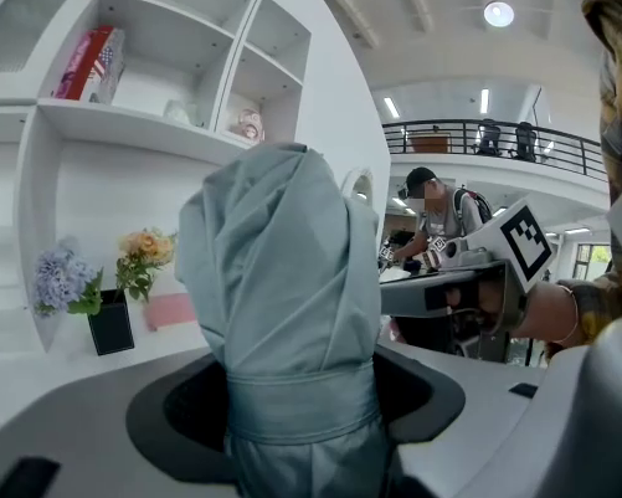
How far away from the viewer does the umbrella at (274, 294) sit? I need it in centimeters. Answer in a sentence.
The umbrella at (274, 294) appears at a camera distance of 7.5 cm.
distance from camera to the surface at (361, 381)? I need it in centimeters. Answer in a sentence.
The surface at (361, 381) has a depth from the camera of 8.0 cm.
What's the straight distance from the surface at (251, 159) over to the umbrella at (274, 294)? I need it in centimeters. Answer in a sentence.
The straight-line distance between the surface at (251, 159) and the umbrella at (274, 294) is 6.6 cm.
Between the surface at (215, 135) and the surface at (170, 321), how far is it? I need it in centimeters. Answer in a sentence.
The straight-line distance between the surface at (170, 321) and the surface at (215, 135) is 50.1 cm.
